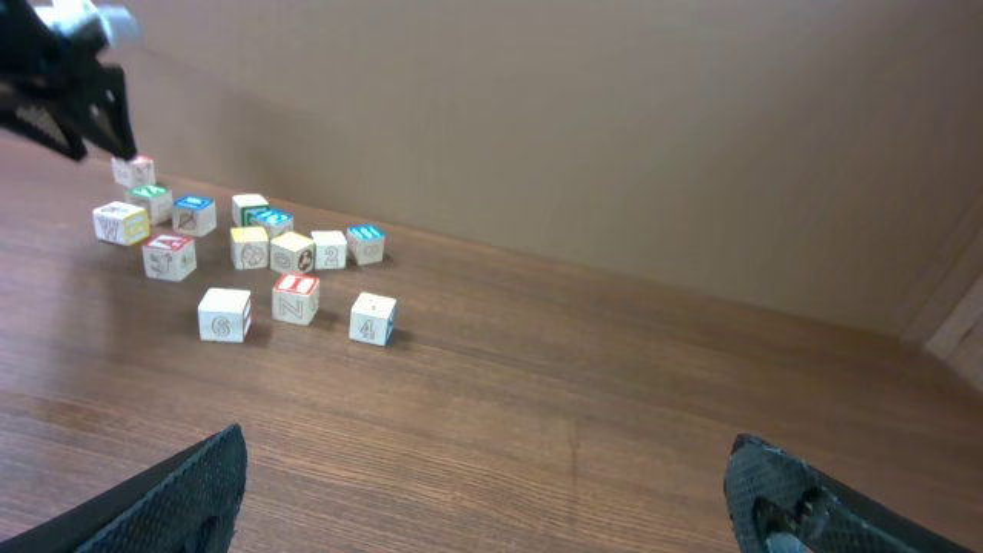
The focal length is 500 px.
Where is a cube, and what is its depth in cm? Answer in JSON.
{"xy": [223, 307], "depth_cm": 36.3}
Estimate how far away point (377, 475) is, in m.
0.30
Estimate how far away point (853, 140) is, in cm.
54.3
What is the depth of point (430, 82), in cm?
55.5
